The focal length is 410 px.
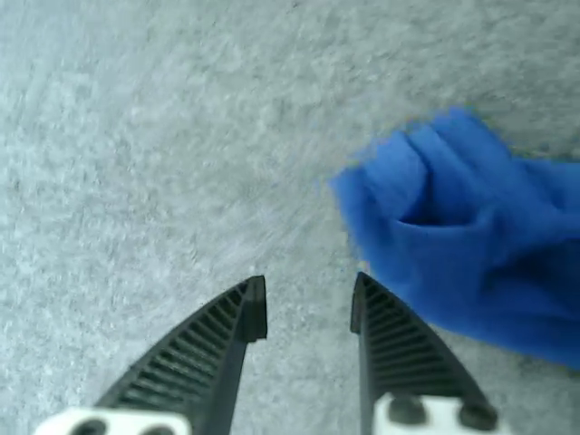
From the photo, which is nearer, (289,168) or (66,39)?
(289,168)

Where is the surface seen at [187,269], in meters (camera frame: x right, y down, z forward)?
(-0.058, 0.030, 0.237)

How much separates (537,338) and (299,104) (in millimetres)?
164

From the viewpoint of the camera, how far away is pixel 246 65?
238 mm

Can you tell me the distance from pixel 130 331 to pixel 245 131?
13.5cm

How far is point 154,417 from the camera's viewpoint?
0.074 meters

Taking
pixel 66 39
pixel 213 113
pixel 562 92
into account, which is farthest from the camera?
pixel 66 39

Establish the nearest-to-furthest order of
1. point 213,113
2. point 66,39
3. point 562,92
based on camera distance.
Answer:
point 562,92 → point 213,113 → point 66,39

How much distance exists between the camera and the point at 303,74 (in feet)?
0.753

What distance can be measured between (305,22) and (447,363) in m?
0.202

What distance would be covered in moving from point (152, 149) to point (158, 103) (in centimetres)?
2.8

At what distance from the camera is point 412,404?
0.077 m

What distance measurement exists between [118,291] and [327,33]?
19.3cm

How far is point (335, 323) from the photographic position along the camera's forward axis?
0.216m

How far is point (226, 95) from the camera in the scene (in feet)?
0.785

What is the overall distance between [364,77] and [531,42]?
0.083 m

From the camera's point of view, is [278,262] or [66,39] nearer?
[278,262]

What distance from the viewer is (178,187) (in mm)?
242

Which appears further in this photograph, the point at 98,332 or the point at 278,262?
the point at 98,332

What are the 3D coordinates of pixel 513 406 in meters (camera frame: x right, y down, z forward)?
(0.107, 0.089, 0.194)

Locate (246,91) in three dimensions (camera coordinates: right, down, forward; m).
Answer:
(-0.024, -0.073, 0.236)

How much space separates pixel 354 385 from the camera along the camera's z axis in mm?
212

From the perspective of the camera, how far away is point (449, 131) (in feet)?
0.640
